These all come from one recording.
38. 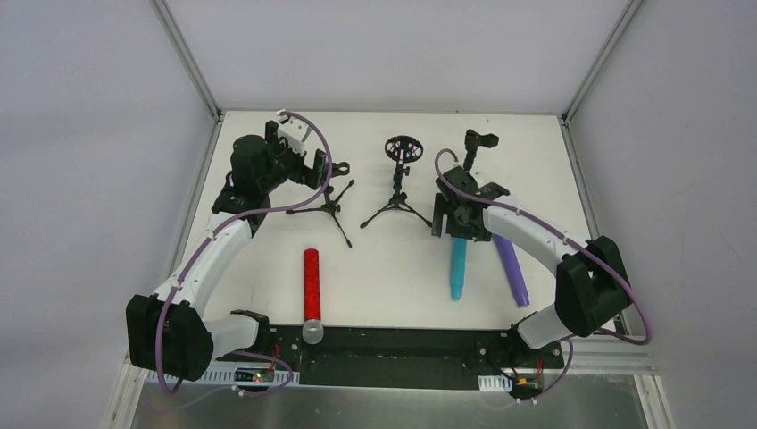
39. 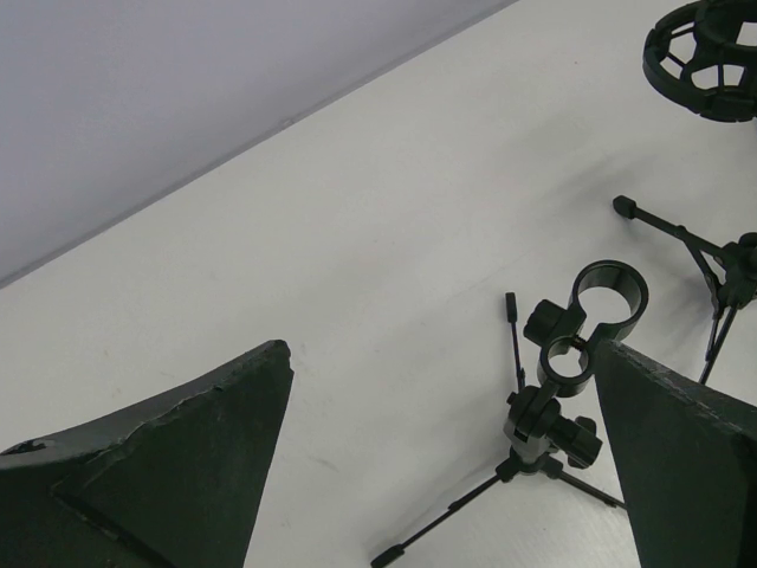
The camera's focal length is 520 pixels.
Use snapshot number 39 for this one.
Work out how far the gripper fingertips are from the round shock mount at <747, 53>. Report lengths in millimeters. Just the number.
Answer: 206
